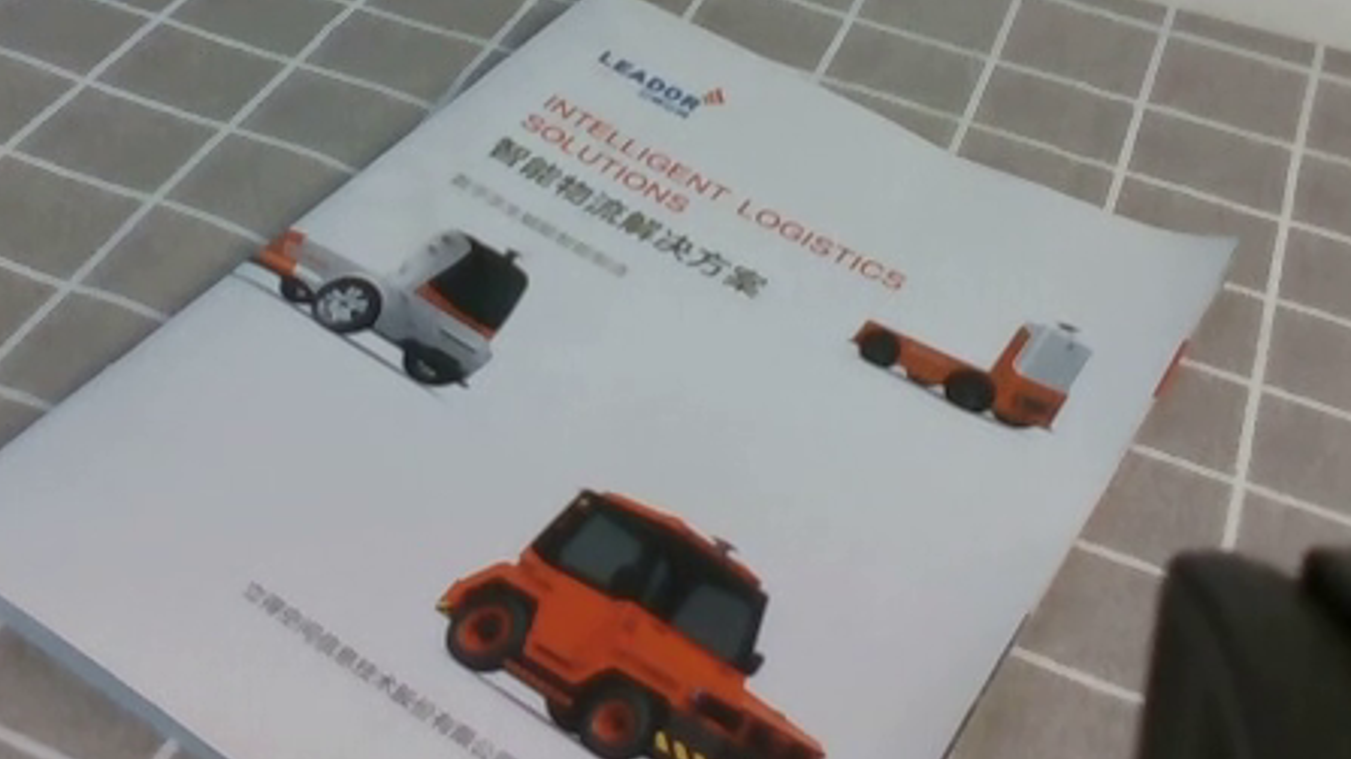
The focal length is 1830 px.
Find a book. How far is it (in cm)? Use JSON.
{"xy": [596, 430], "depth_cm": 46.1}
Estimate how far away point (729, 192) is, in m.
0.545
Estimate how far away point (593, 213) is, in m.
0.530
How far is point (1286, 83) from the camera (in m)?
0.623
